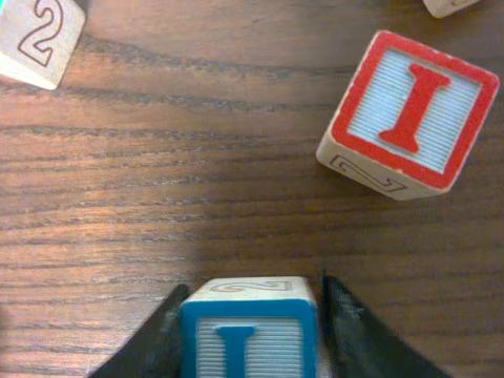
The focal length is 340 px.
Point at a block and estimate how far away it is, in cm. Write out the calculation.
Pixel: (414, 108)
Edge pixels: (348, 89), (469, 149)
Apparent span = √((469 - 348)² + (149 - 89)²) = 135 px
True span ≈ 2.9 cm
Distance from the camera = focal length · true span / apparent span = 340 · 2.9 / 135 = 7.3 cm
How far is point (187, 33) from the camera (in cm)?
11.6
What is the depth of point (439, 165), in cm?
7.5
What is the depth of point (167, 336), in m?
0.067
